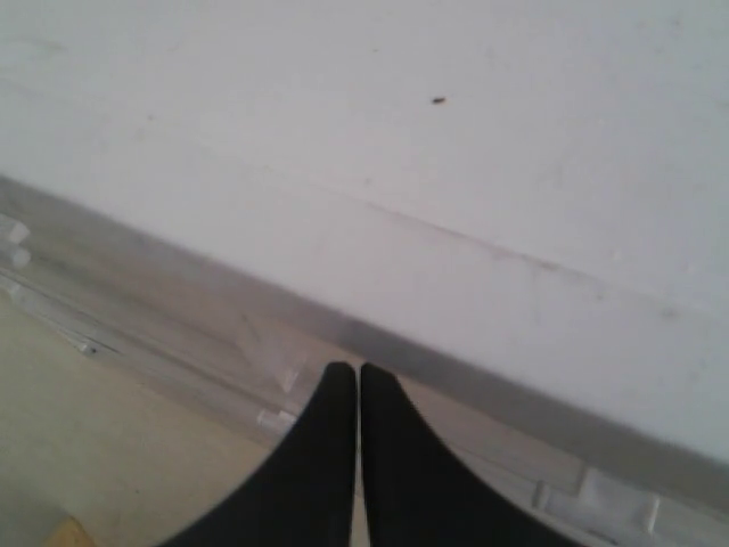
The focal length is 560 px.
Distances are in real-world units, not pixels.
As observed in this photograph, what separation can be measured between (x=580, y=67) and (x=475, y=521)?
0.264 ft

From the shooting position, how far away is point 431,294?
0.268 ft

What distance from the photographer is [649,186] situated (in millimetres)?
89

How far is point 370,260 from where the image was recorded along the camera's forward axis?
0.280 ft

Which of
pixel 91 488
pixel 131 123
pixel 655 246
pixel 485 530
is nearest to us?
pixel 485 530

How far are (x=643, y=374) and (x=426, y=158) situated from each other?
1.83 inches

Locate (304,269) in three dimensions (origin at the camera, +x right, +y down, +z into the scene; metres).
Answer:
(-0.009, 0.003, 0.086)

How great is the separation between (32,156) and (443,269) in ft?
0.254

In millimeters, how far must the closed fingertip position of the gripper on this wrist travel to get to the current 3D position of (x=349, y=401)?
24

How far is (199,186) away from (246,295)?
0.021 meters

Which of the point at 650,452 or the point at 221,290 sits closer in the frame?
the point at 650,452

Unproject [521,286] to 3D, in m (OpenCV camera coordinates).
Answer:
(0.023, 0.005, 0.081)

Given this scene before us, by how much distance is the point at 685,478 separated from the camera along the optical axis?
0.073m

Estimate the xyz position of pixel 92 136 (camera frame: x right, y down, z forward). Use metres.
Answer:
(-0.050, -0.021, 0.105)

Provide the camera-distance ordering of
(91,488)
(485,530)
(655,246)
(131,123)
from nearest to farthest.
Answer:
(485,530), (655,246), (131,123), (91,488)

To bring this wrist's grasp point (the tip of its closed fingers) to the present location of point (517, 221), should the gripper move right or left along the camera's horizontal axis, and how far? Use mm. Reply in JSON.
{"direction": "right", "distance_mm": 25}

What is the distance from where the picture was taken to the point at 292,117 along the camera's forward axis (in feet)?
0.341

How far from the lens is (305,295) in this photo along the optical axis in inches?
3.30

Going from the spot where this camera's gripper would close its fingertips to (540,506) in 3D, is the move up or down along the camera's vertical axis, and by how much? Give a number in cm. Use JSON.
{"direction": "down", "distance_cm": 2.1}

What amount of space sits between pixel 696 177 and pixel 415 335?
52 millimetres

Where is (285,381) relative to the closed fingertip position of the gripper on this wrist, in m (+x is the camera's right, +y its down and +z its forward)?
(-0.022, 0.006, 0.043)

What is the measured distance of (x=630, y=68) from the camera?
10.3cm

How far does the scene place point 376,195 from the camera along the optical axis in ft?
0.304

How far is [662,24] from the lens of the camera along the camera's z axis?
0.108 meters

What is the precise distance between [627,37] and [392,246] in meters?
0.064

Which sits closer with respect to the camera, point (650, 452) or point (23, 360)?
point (650, 452)
